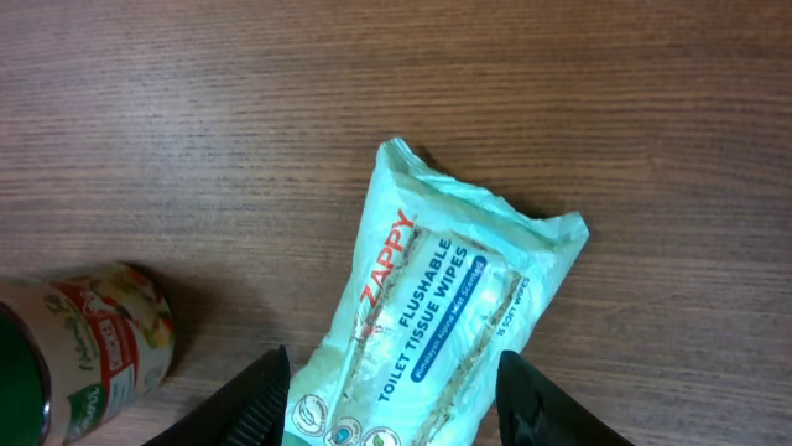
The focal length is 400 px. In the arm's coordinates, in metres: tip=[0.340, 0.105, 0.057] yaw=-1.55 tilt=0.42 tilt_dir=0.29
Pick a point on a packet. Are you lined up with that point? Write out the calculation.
Packet: pixel (460, 264)
Where the gripper would land: (405, 324)
Error right in the image ≈ 0.018 m
Error up in the image ≈ 0.021 m
Image right, in the arm's axes = (cos(yaw), sin(yaw)) = (cos(-1.55), sin(-1.55)) = (0.021, -1.000)
Image up, in the arm's axes = (-sin(yaw), cos(yaw)) = (1.000, 0.021)
Move = error right · image right + error up · image up = 0.018 · (0.021, -1.000) + 0.021 · (1.000, 0.021) = (0.021, -0.018) m
New position = tip + move = (0.340, 0.105) + (0.021, -0.018) = (0.361, 0.087) m
Distance to move = √(0.021² + (-0.018)²) = 0.028 m
Lined up (within 0.02 m)? 0.028 ≥ 0.02, so no
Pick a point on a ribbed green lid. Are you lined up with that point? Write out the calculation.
Ribbed green lid: pixel (20, 379)
Where the gripper would land: (405, 324)
Error right in the image ≈ -0.105 m
Error up in the image ≈ -0.011 m
Image right, in the arm's axes = (cos(yaw), sin(yaw)) = (cos(-1.55), sin(-1.55)) = (0.021, -1.000)
Image up, in the arm's axes = (-sin(yaw), cos(yaw)) = (1.000, 0.021)
Move = error right · image right + error up · image up = -0.105 · (0.021, -1.000) + (-0.011) · (1.000, 0.021) = (-0.013, 0.105) m
New position = tip + move = (0.340, 0.105) + (-0.013, 0.105) = (0.327, 0.210) m
Distance to move = √((-0.013)² + 0.105²) = 0.106 m
Lined up (within 0.02 m)? 0.106 ≥ 0.02, so no
